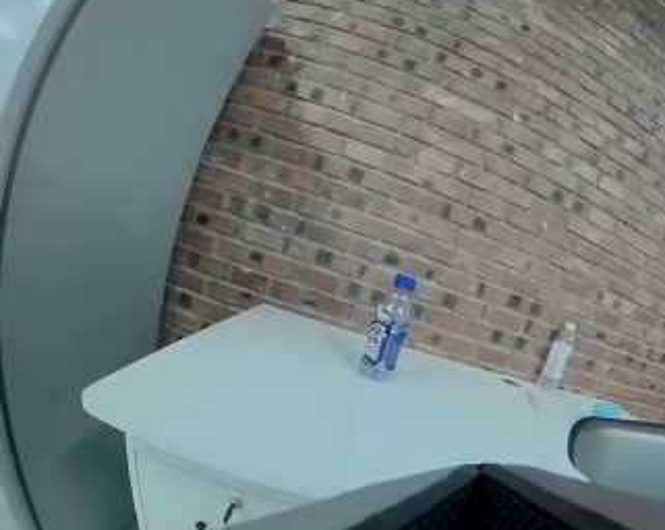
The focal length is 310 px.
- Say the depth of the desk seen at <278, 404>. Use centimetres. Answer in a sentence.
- Along the camera's viewing axis, the desk seen at <278, 404> is 43.4 cm out.
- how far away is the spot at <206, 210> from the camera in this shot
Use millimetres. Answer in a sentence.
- The depth of the spot at <206, 210> is 930 mm.
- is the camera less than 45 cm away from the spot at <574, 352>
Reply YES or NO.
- NO
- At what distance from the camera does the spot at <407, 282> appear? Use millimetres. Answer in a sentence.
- The spot at <407, 282> is at a depth of 573 mm.
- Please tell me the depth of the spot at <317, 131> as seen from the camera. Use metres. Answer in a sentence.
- The spot at <317, 131> lies at roughly 0.870 m from the camera.
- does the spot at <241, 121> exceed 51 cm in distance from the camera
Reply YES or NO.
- YES
